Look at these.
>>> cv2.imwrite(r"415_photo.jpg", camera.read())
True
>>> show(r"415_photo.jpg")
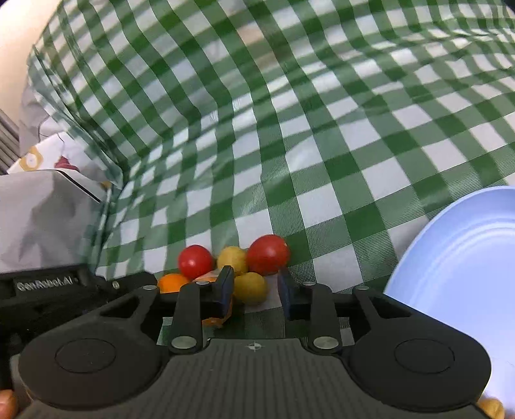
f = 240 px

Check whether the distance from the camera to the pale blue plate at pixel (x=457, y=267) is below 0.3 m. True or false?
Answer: true
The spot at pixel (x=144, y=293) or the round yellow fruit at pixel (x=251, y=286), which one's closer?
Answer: spot at pixel (x=144, y=293)
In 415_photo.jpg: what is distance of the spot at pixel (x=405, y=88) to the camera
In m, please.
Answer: 0.206
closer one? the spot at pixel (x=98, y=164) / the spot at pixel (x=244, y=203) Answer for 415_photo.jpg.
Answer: spot at pixel (x=244, y=203)
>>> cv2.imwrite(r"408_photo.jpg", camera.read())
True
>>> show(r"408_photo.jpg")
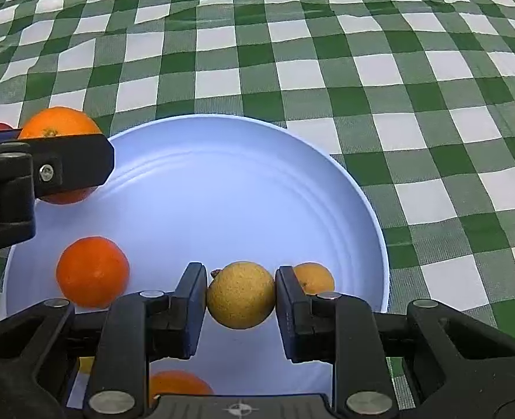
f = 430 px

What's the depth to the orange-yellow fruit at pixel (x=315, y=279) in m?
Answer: 0.171
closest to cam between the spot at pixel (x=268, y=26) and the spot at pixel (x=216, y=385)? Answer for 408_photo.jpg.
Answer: spot at pixel (x=216, y=385)
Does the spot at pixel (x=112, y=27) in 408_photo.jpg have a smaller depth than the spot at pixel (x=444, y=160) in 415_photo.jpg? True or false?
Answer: false
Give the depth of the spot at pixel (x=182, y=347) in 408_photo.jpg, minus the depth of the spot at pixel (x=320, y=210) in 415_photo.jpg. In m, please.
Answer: -0.100
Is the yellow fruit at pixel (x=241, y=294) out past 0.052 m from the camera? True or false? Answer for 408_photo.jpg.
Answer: true
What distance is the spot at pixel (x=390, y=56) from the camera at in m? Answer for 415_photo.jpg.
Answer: 0.238
